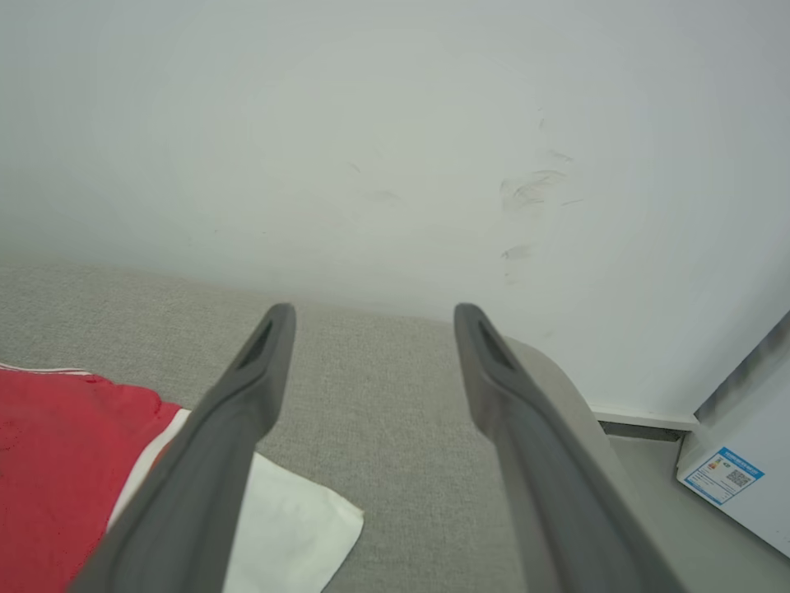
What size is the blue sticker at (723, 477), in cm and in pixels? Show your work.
Actual span ~ 7.6 cm
Opposite edges: (708, 459), (738, 494)
Span in the image = sqrt((738 - 708)**2 + (494 - 459)**2) = 46 px
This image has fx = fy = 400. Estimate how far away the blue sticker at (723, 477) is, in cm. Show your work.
Depth = focal length * actual span / span in the image = 400 * 7.6 / 46 = 66.1 cm
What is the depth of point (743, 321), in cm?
66.7
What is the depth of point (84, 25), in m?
0.430
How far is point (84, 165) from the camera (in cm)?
51.5
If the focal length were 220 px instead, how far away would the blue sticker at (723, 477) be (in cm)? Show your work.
Depth = focal length * actual span / span in the image = 220 * 7.6 / 46 = 36.3 cm
